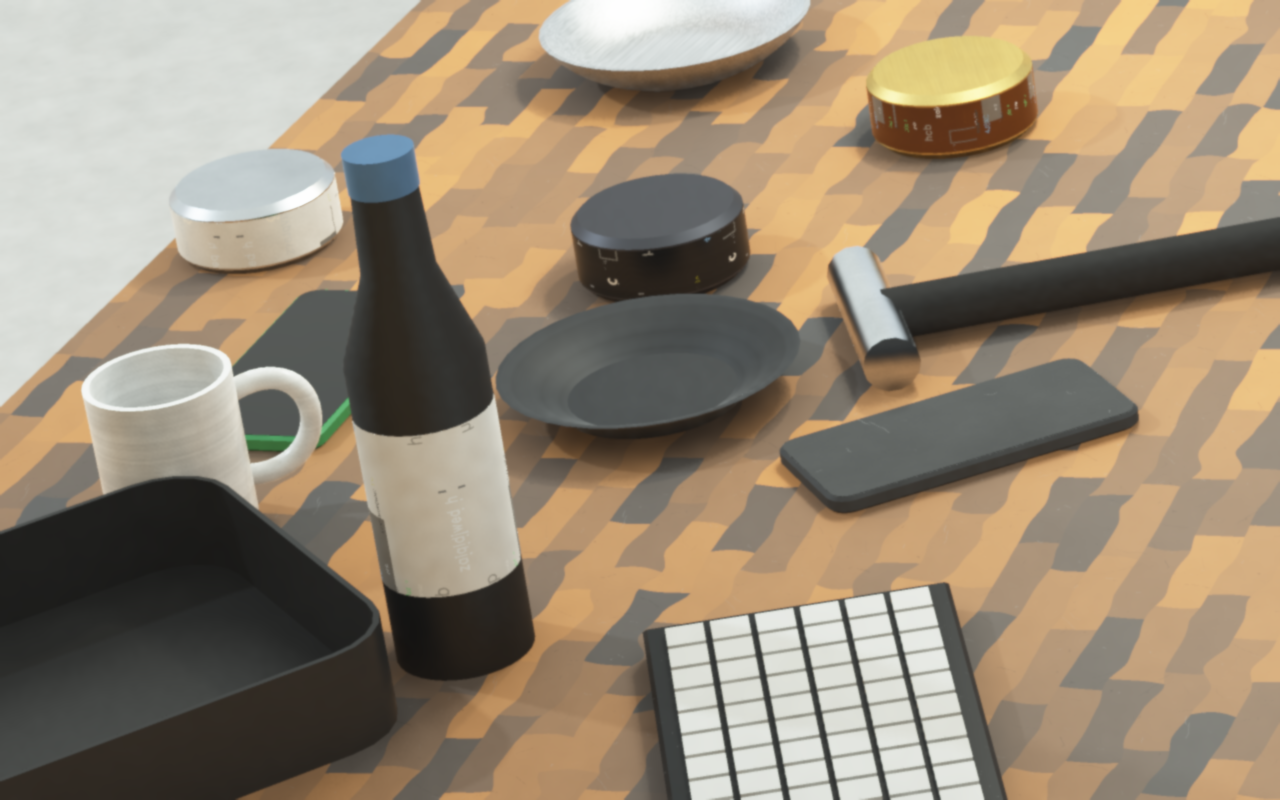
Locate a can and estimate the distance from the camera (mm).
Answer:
[952,97], 2612 mm

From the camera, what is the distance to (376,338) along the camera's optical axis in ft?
7.02

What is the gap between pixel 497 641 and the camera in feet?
7.20

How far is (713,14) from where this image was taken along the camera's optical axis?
9.296ft

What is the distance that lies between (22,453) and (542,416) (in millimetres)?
264

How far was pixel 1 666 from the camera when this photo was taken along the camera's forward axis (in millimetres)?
2262

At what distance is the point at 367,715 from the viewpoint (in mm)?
2149

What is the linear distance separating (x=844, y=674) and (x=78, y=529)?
382mm

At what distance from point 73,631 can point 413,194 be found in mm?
288

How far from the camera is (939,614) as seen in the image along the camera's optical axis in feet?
7.08

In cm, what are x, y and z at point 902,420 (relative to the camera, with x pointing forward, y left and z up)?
(234.2, -11.8, -0.9)

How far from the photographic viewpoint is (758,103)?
2.73 m

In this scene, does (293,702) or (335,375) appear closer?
(293,702)

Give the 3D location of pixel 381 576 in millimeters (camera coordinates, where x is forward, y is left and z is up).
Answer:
(2200, 109, -74)

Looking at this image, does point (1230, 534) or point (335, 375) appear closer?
point (1230, 534)

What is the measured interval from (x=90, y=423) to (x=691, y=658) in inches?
13.22

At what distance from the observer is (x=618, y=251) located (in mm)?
2506
